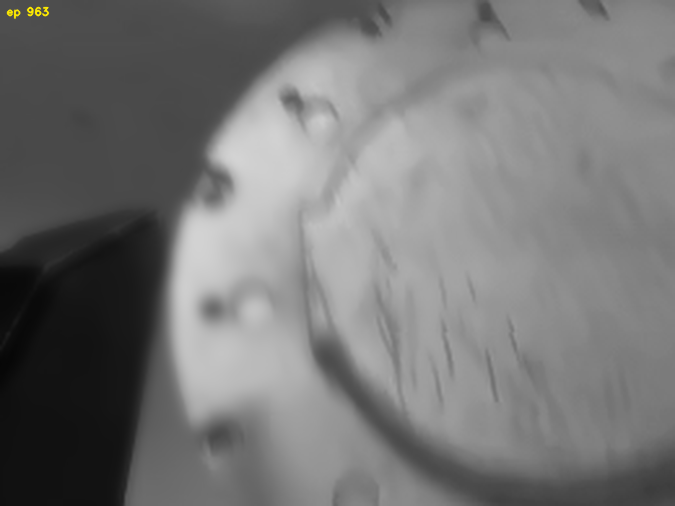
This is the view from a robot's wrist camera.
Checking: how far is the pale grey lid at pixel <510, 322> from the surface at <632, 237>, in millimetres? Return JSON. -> {"estimate_mm": 16}
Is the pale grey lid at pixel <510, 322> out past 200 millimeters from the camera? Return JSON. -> {"estimate": false}
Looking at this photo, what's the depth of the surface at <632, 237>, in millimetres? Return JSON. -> {"estimate_mm": 107}
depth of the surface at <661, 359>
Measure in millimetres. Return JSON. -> {"estimate_mm": 108}
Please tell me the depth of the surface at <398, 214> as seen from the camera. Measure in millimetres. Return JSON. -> {"estimate_mm": 111}
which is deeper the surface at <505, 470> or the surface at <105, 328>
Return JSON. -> {"estimate": "surface at <505, 470>"}
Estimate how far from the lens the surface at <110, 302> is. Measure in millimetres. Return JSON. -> {"estimate_mm": 91}
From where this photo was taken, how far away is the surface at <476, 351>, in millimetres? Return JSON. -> {"estimate_mm": 110}
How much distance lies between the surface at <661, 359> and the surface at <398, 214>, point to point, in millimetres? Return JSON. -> {"estimate_mm": 31}
